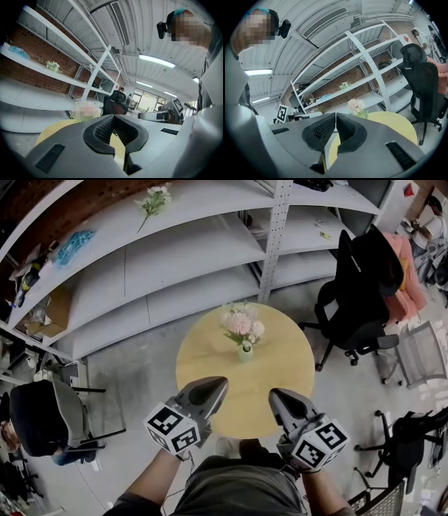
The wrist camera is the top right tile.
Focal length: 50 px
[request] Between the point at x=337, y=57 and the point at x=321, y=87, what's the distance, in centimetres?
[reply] The distance is about 108.9 centimetres.
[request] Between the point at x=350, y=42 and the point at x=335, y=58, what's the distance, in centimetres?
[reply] The distance is about 57.1 centimetres.
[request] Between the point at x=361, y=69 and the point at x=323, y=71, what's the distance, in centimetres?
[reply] The distance is about 116.8 centimetres.
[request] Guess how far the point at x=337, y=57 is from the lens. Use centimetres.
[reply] That's 136.6 centimetres.
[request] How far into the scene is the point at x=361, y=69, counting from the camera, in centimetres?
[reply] I'd say 132.7 centimetres.
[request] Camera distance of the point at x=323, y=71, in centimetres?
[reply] Approximately 164.9 centimetres.
